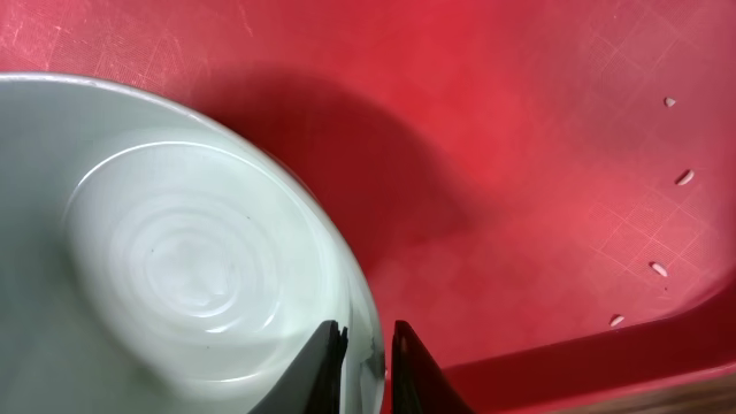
(1) Please tell me the depth of the point at x=303, y=156 as seen from the camera. Use cm. Leave out the unit.
Solution: 11.4
(2) Estimate how far the point at x=454, y=142 lies from the point at x=303, y=156 in the physical scene. Use cm. Leave out the unit.
Solution: 4.6
(3) Say how far the point at x=690, y=221 is from the point at x=298, y=304. Use cm. Leave out the unit.
Solution: 13.0
(4) Using depth, how far is the point at x=677, y=285 from the point at x=331, y=53? Use cm. Leave out the unit.
Solution: 13.8
(5) Please tell me the depth of the point at x=179, y=171 as seen from the camera. Use cm. Leave out the unit.
Solution: 10.7
(6) Report the depth value at the point at x=454, y=142. Use cm. Leave out the unit.
Solution: 11.2
(7) How far away does the point at x=690, y=221 sit from the point where this was shot? Use cm. Leave out the unit.
Solution: 12.0
